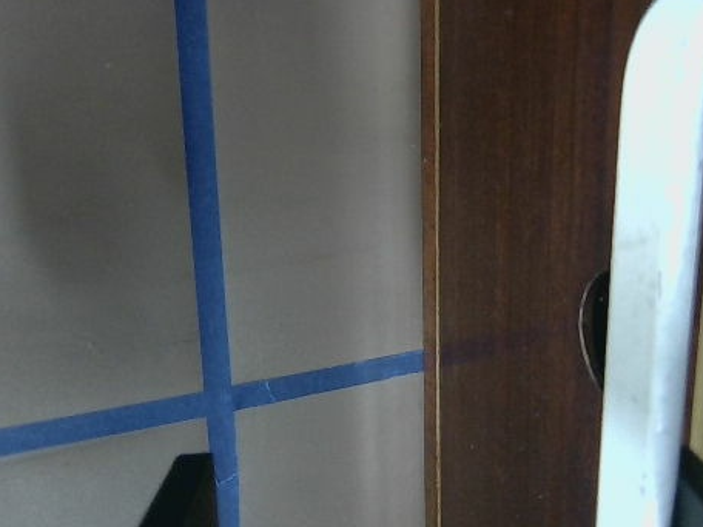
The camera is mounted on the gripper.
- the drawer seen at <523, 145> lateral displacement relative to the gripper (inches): right by 1.2
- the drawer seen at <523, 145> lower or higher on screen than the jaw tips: higher
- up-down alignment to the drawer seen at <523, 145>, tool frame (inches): up by 2.8
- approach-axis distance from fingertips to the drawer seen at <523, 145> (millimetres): 57
